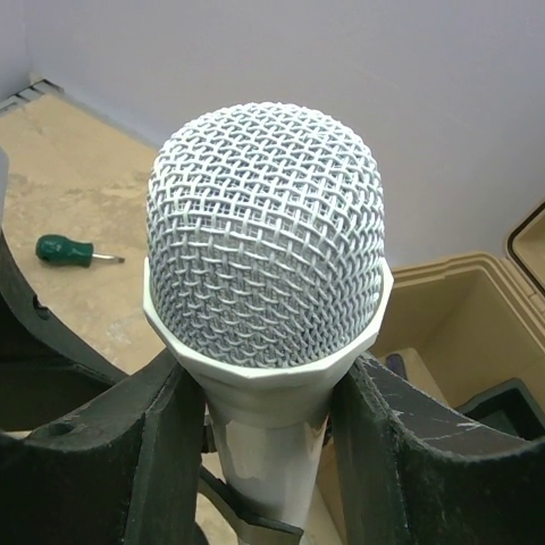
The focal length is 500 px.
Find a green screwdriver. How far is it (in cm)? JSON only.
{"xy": [60, 250], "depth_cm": 55.1}
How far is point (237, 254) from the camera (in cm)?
7.9
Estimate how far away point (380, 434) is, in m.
0.080
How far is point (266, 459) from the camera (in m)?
0.127
